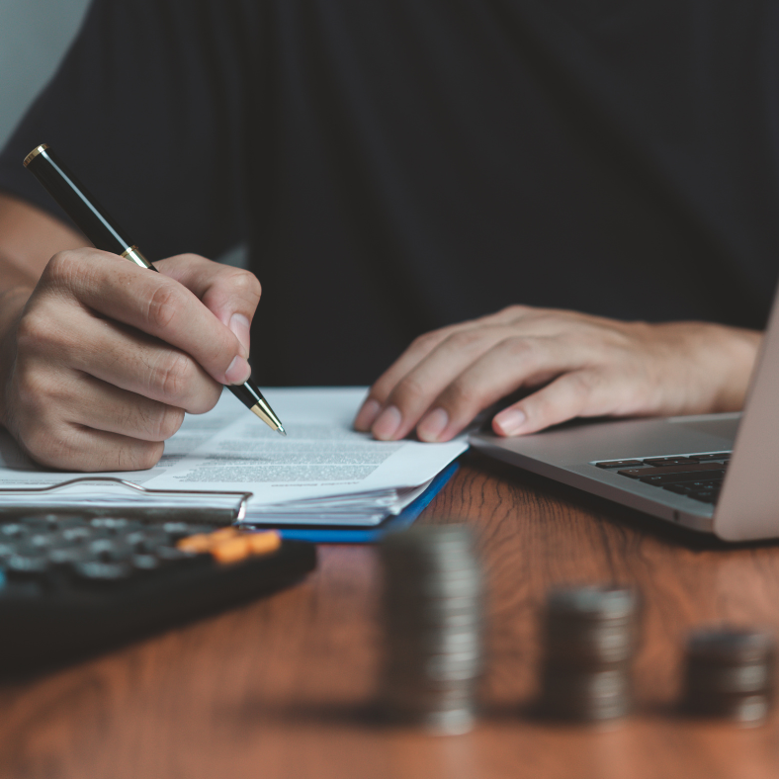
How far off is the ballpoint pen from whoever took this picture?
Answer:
43.5 centimeters
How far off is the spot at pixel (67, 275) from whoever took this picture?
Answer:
39.1 centimeters
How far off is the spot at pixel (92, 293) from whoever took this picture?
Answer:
38.9 centimeters
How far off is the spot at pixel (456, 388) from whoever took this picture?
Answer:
45.2 centimeters
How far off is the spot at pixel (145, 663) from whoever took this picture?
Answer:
26.8 centimeters
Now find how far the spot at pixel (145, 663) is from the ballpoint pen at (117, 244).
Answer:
20.3 centimeters
